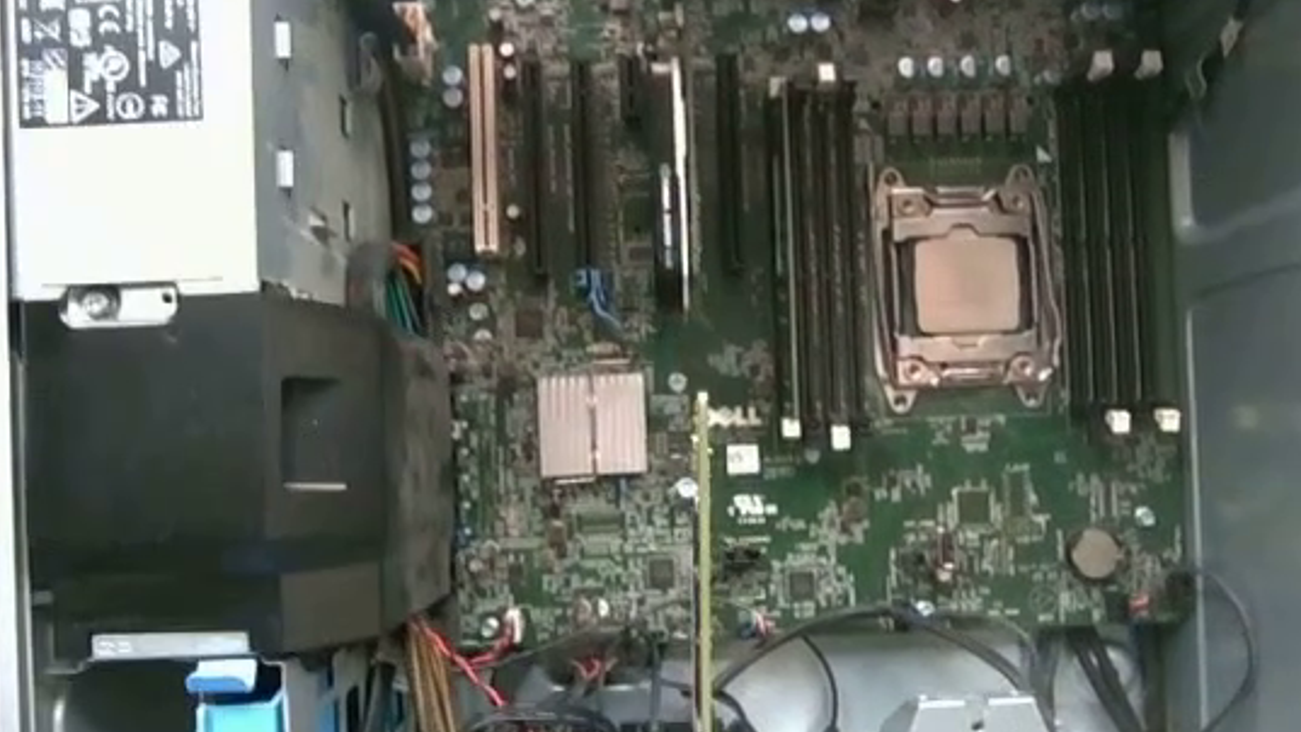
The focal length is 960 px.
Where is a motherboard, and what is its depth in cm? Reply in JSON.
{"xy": [834, 190], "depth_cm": 40.4}
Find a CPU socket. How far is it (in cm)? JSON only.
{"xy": [965, 255], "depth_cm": 39.8}
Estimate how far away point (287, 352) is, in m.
0.26
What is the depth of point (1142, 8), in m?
0.41
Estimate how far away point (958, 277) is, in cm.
39.8
